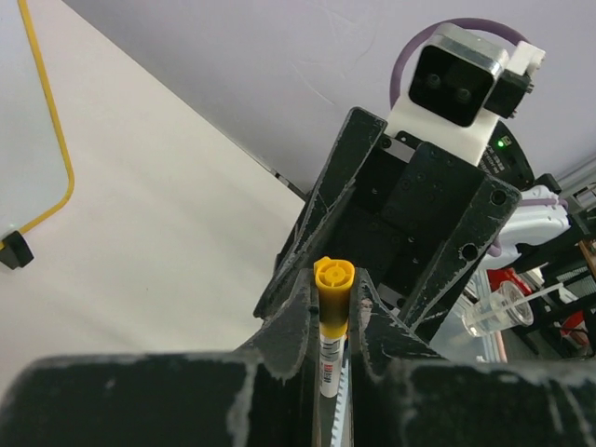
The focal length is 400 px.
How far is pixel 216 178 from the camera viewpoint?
1.965ft

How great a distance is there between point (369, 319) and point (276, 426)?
0.053 meters

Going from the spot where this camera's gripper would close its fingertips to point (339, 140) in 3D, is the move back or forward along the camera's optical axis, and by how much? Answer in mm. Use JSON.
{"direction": "forward", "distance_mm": 69}

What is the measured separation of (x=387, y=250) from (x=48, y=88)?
307 millimetres

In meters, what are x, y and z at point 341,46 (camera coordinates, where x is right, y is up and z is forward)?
(0.068, 0.274, 0.616)

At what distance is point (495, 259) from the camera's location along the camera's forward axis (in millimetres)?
496

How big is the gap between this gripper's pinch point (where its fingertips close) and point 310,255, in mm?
47

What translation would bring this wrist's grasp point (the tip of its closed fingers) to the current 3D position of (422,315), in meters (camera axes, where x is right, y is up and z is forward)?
(0.044, -0.024, 0.034)

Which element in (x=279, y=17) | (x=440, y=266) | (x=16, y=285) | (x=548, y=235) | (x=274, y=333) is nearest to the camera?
(x=274, y=333)

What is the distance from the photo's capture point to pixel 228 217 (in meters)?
0.570

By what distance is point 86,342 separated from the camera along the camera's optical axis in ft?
1.217

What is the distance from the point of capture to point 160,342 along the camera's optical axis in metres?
0.412

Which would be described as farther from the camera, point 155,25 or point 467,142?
point 155,25

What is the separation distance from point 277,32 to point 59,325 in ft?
1.621

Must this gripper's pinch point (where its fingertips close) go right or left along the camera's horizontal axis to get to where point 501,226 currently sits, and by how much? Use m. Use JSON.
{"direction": "right", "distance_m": 0.089}

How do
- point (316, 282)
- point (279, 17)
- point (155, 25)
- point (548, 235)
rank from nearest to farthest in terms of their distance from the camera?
point (316, 282)
point (548, 235)
point (279, 17)
point (155, 25)

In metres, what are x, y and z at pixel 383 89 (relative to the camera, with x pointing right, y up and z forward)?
(0.139, 0.217, 0.643)

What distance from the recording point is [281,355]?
2.90 inches

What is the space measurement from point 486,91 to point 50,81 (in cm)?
50.3

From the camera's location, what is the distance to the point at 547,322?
3.483 metres

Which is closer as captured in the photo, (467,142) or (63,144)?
(467,142)

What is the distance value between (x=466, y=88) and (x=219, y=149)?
19.05 inches

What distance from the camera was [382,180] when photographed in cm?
22.7

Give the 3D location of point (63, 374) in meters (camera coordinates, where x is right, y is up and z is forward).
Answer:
(-0.020, -0.013, 0.036)

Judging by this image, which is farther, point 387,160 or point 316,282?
point 387,160

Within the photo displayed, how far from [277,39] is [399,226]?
0.509m

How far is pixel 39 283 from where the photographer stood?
374 millimetres
